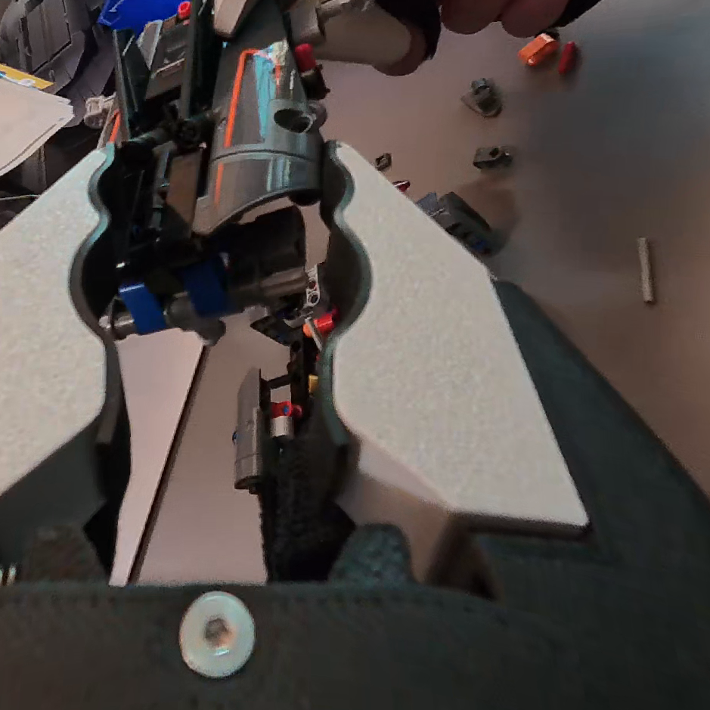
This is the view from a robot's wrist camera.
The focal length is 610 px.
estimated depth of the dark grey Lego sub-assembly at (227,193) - 117 mm
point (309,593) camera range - 59 mm
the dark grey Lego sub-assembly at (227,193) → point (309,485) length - 150 mm
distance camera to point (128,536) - 358 mm
